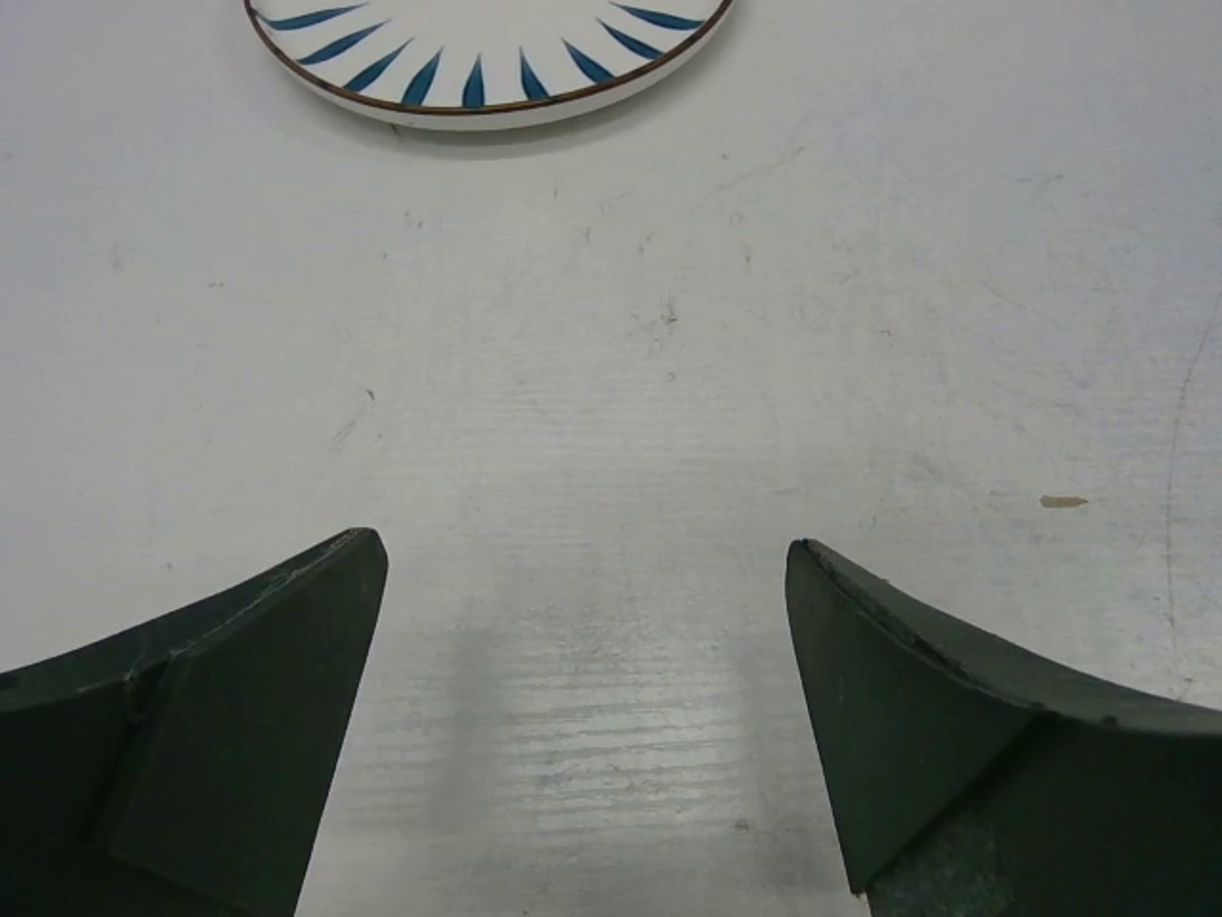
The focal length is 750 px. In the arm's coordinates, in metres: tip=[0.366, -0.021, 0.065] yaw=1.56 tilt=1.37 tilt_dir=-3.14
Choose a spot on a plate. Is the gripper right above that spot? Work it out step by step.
Plate: pixel (443, 65)
Where the gripper would land: (596, 627)
Offset right in the picture ≈ -0.062 m
Offset up in the picture ≈ 0.212 m
Picture right, in the arm's axes = (cos(yaw), sin(yaw)) = (cos(1.56), sin(1.56)) = (0.011, 1.000)
Picture up, in the arm's axes = (-sin(yaw), cos(yaw)) = (-1.000, 0.011)
Move = offset right × picture right + offset up × picture up = -0.062 × (0.011, 1.000) + 0.212 × (-1.000, 0.011) = (-0.213, -0.060) m
Goal = tip + move = (0.366, -0.021) + (-0.213, -0.060) = (0.153, -0.081) m
Distance to move = √((-0.213)² + (-0.060)²) = 0.221 m
Lined up (within 0.02 m)? 0.221 ≥ 0.02, so no
